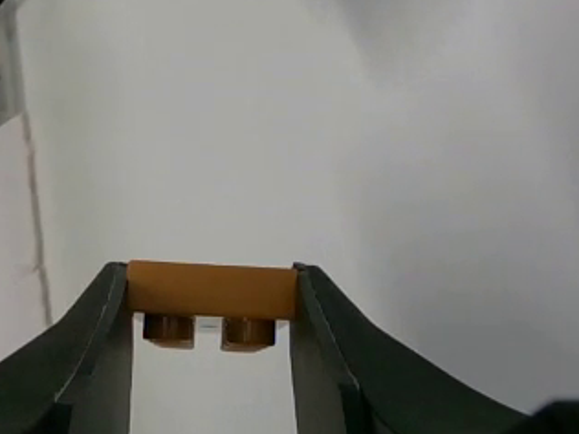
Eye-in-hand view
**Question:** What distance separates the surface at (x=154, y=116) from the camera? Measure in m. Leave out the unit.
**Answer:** 0.458

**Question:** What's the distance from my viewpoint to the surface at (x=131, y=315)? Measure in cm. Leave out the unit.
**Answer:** 13.3

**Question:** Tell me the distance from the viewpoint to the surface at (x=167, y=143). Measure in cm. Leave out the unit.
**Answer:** 44.7

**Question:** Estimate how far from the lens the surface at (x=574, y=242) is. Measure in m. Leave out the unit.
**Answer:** 0.316

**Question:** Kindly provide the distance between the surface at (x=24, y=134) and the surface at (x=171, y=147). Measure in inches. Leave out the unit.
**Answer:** 5.7

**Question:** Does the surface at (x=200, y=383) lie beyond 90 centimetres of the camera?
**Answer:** no

